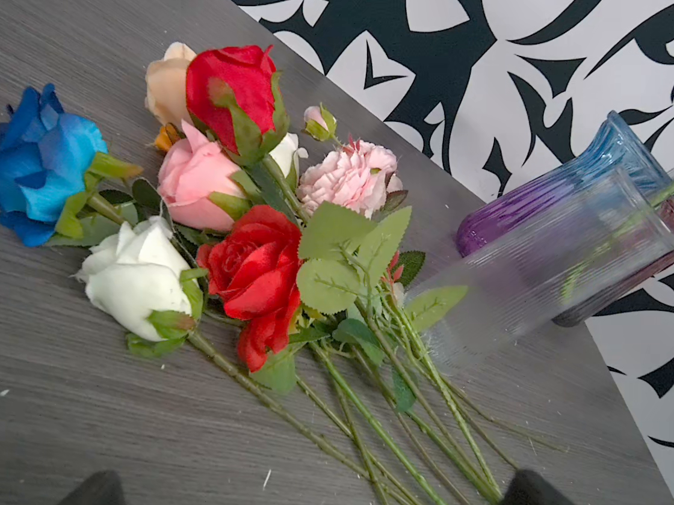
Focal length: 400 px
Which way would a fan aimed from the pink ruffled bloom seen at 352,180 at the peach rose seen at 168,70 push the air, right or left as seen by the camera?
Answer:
Left
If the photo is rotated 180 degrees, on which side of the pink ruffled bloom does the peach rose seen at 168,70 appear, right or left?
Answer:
Right
